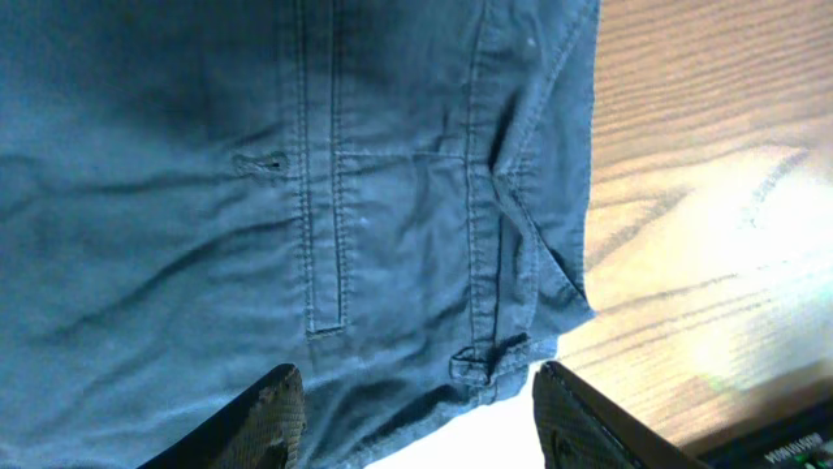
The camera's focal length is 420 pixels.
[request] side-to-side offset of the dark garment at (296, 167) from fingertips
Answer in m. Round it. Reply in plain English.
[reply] For the fingers to line up with the dark garment at (296, 167), the hand should shift 0.05 metres to the left.
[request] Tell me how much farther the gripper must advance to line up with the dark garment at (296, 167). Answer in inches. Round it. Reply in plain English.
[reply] The fingertips would draw even with the dark garment at (296, 167) after a forward move of 4 inches.
